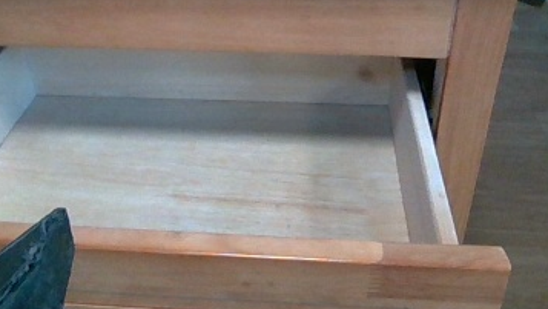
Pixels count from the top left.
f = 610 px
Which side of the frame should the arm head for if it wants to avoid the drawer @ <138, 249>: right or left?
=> right
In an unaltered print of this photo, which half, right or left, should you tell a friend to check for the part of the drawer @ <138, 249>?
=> left
